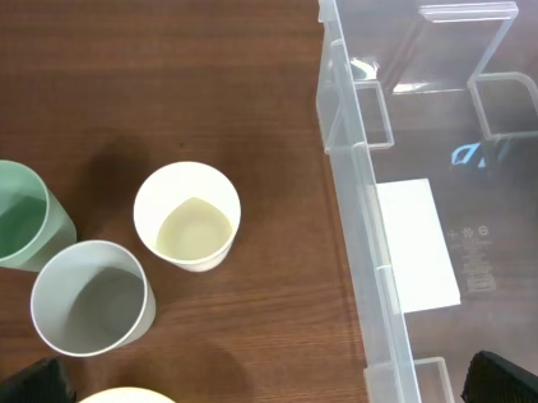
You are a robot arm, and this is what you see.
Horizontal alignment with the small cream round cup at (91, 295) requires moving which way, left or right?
left
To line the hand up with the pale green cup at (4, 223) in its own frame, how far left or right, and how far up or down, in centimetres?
22.8 to the left and 7.6 down
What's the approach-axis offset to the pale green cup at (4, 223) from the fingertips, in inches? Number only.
9.6
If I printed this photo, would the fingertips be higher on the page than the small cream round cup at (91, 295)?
no
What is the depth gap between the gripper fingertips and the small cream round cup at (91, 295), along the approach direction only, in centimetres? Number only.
21.4
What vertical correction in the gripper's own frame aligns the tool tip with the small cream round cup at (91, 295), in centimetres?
12.8 down
